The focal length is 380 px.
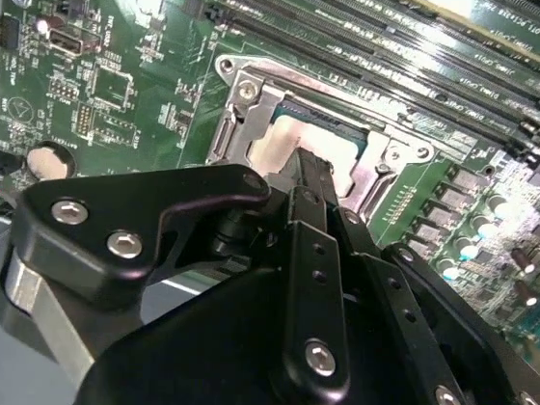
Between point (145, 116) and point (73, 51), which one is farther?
point (145, 116)

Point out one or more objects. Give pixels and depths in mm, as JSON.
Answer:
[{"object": "cpu", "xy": [284, 139], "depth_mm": 167}, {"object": "green motherboard", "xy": [98, 78], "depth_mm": 171}]

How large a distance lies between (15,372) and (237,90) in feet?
0.605

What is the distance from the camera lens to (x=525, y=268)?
18.1 cm

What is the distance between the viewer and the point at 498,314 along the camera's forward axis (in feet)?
0.694

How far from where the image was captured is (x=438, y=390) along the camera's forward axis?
0.068 m

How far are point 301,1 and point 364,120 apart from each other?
0.179ft

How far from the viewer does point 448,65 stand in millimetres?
149

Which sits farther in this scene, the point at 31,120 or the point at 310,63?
the point at 31,120

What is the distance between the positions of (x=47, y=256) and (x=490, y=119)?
167mm

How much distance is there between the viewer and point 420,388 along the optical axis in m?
0.066

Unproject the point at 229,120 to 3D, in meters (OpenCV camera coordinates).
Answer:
(-0.018, -0.036, 0.166)

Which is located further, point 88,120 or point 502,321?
point 502,321

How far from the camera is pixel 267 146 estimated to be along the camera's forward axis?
0.170 meters

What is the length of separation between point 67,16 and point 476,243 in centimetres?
21.4

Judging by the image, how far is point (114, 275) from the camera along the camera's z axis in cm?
6.5

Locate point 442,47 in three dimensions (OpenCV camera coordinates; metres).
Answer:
(0.068, -0.061, 0.147)

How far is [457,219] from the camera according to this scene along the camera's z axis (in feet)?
0.606
